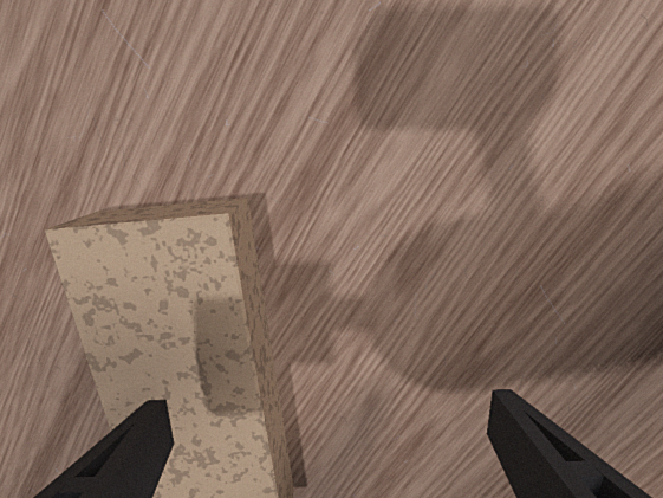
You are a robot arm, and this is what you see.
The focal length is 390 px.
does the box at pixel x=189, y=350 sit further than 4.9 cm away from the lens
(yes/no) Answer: yes
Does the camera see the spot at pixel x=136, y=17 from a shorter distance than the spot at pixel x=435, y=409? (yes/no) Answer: yes
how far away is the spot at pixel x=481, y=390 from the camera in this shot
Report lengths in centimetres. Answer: 15 cm
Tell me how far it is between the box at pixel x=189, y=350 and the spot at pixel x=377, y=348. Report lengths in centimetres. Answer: 7 cm
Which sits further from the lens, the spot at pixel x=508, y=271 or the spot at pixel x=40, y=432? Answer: the spot at pixel x=40, y=432
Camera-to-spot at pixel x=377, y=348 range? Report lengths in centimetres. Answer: 15 cm
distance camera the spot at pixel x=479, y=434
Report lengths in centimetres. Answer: 16 cm
